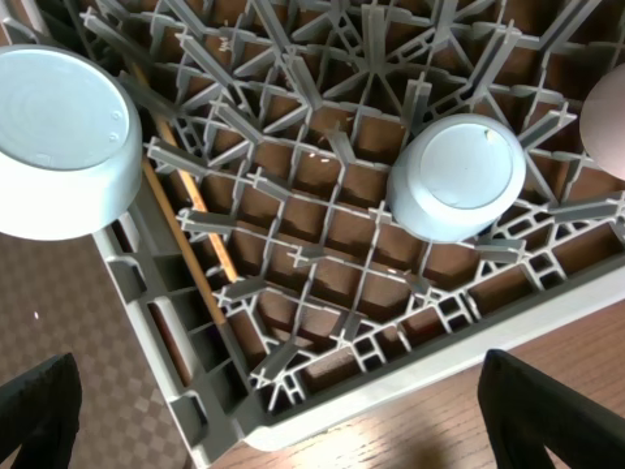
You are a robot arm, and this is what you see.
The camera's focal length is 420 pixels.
[INFO] the point at (569, 399)/the point at (353, 331) closer to camera: The point at (569, 399)
[INFO] lens-to-point at (337, 235) distance: 32.8 cm
[INFO] the point at (366, 100) distance from the point at (569, 399): 27.2 cm
[INFO] depth to the point at (314, 142): 33.3 cm
[INFO] estimated depth of the point at (366, 100): 31.6 cm
